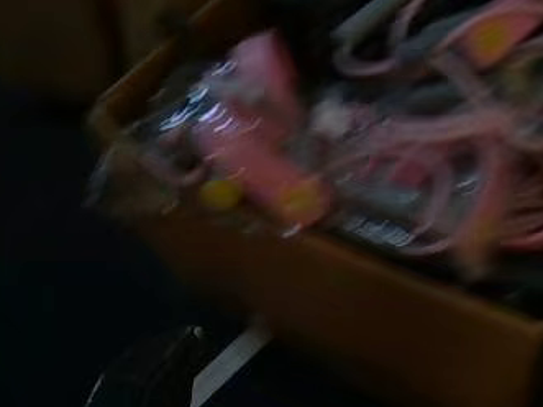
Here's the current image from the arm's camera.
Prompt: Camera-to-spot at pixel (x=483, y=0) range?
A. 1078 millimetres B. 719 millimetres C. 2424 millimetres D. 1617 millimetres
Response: B.

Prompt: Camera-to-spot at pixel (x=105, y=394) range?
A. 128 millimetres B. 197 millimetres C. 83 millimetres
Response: C.

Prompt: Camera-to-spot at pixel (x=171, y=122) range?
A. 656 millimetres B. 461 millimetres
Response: A.

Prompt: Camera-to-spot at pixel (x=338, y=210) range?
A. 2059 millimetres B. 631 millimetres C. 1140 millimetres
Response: B.

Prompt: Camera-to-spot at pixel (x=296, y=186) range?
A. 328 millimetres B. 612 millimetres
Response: B.

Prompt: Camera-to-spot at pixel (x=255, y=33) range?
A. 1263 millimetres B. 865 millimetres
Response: B.

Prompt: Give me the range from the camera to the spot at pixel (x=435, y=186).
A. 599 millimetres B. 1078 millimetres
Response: A.

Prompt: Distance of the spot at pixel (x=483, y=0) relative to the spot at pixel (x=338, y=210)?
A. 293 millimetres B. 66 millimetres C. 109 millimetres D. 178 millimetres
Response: A.

